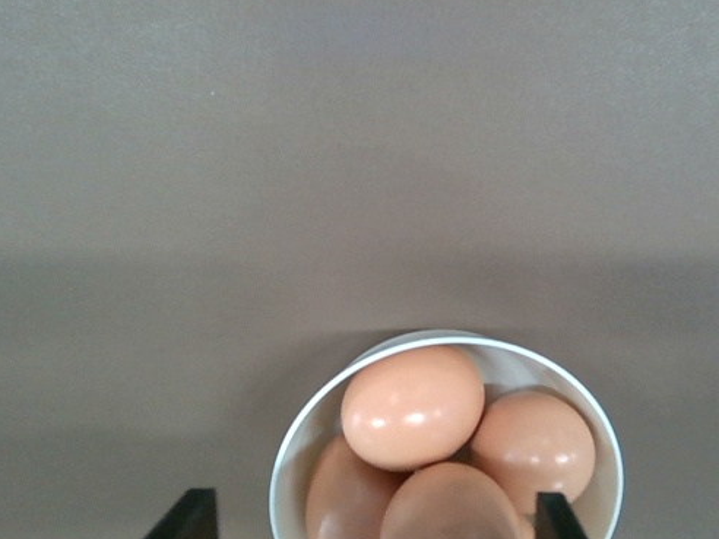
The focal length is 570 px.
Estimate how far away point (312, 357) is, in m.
0.22
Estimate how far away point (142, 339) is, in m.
0.21
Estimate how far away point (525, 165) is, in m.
0.21
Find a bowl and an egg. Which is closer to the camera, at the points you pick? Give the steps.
Bowl: pixel (510, 367), depth ≈ 20.3 cm
Egg: pixel (412, 406), depth ≈ 17.7 cm
Depths: 17.7 < 20.3
Answer: egg
